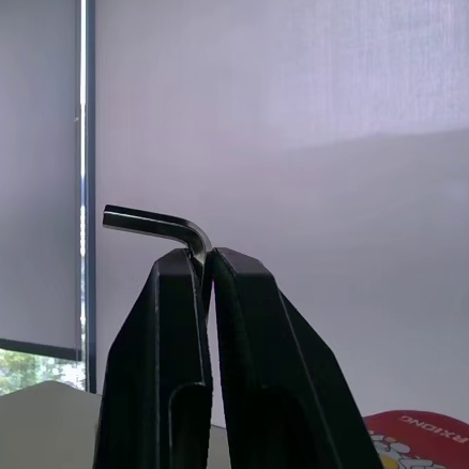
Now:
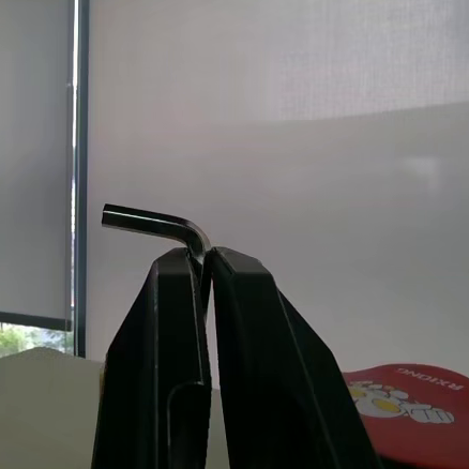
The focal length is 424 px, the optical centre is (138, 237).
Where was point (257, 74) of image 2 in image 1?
[260, 101]
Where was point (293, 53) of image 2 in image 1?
[296, 79]
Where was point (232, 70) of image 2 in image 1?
[236, 97]
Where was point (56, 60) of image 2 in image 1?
[63, 92]
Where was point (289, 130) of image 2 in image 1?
[295, 156]
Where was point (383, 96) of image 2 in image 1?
[390, 121]
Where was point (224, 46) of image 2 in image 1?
[226, 74]
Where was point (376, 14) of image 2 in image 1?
[379, 38]
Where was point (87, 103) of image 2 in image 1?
[94, 133]
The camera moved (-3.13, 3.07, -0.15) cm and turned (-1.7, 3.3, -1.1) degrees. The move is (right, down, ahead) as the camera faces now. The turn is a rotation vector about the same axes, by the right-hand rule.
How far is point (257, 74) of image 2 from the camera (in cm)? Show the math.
In image 1: (260, 101)
Lens distortion: small
Without the rotation = (260, 101) rotated by (1.7, -3.3, 1.1) degrees = (238, 91)
Disparity in x = 238 − 257 = -19 px
Pixels from centre = 238 − 138 = 100 px
Depth = (focal length × move right − pixels from centre × move ahead) ÷ disparity = (424 × (-3.13) − 100 × (-0.15)) ÷ (-19) = (-1327.12 − (-15)) ÷ (-19) = -1312.12 ÷ (-19) = 69.1 cm
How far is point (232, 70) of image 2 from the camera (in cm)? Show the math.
In image 1: (236, 97)
Lens distortion: small
Without the rotation = (236, 97) rotated by (1.7, -3.3, 1.1) degrees = (214, 86)
Disparity in x = 214 − 232 = -18 px
Pixels from centre = 214 − 138 = 76 px
Depth = (focal length × move right − pixels from centre × move ahead) ÷ disparity = (424 × (-3.13) − 76 × (-0.15)) ÷ (-18) = (-1327.12 − (-11.4)) ÷ (-18) = -1315.72 ÷ (-18) = 73.1 cm
